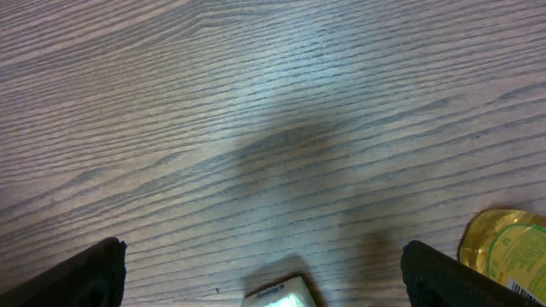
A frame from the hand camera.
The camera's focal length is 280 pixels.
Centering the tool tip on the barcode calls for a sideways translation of 12.7 cm to the right.
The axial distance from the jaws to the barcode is 2.4 cm.
